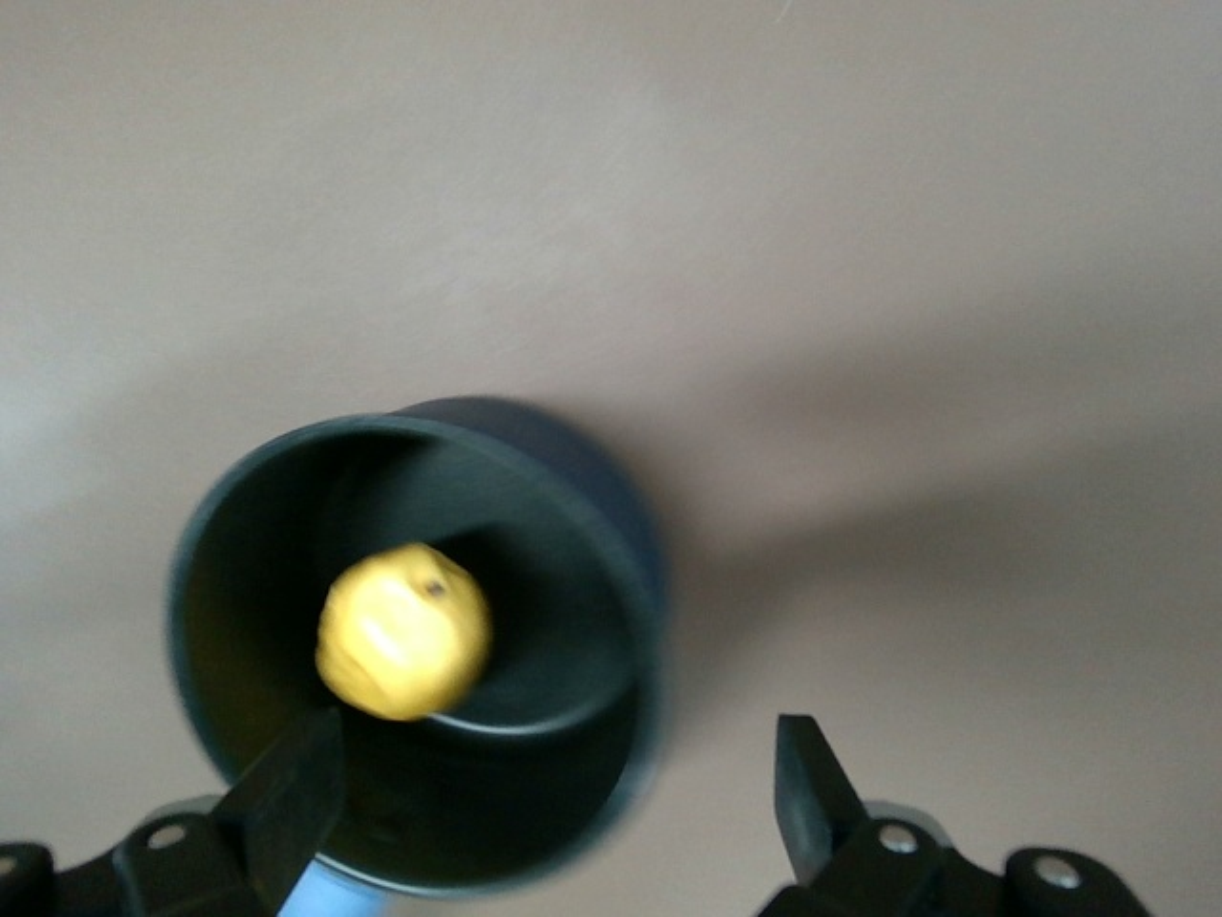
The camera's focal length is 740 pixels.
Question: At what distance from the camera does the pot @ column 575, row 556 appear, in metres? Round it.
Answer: 0.31 m

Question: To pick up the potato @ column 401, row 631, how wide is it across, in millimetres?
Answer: 67 mm

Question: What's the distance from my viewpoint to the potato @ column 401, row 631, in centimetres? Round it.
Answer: 27 cm

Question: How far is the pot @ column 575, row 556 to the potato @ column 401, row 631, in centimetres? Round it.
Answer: 7 cm

